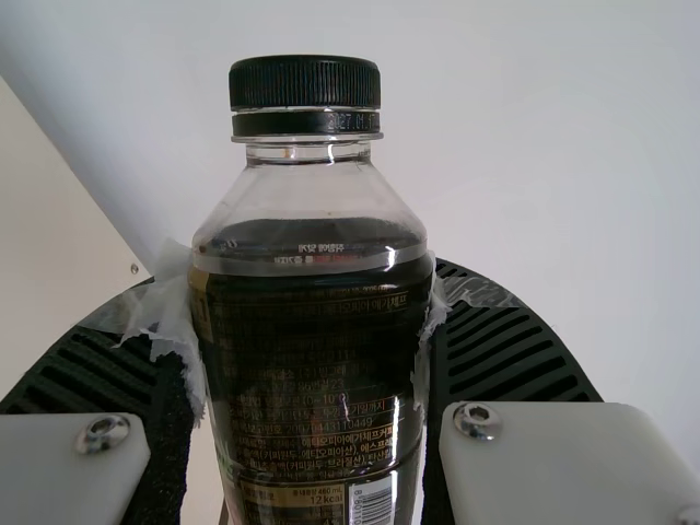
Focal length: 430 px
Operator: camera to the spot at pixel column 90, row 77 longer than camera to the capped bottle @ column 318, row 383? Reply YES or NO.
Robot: YES.
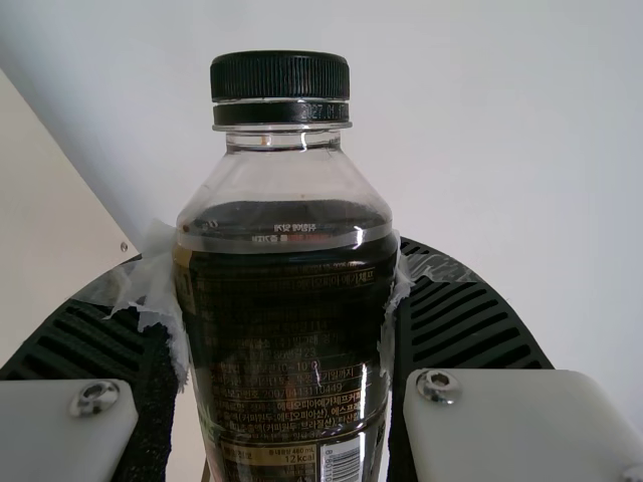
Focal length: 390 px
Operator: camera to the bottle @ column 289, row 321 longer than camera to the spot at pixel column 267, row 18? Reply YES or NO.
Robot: NO.
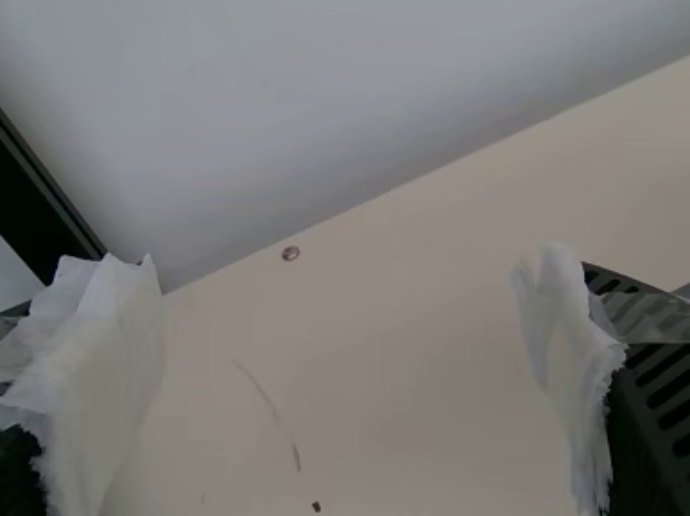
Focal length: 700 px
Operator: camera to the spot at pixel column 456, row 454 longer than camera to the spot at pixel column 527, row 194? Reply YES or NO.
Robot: NO.
